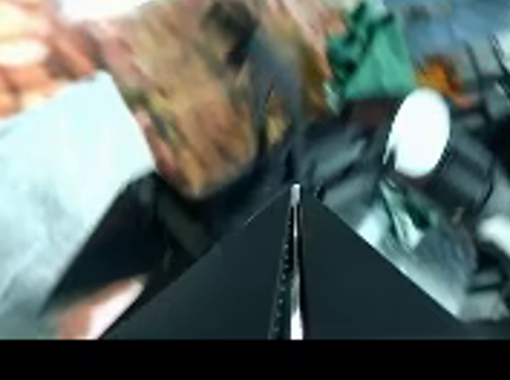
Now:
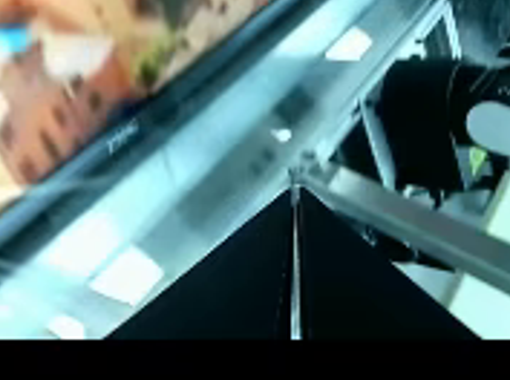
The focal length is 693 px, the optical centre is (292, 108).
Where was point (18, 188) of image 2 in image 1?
out of view
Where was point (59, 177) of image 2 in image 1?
out of view
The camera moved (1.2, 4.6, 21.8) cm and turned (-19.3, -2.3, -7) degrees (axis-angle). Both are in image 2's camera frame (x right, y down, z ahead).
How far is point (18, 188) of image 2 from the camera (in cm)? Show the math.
Match in image 1: out of view, so can't triangulate
Depth by eye ~ 39.4 cm
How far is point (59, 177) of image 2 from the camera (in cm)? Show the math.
Match in image 1: out of view, so can't triangulate
Depth by eye ~ 41.5 cm
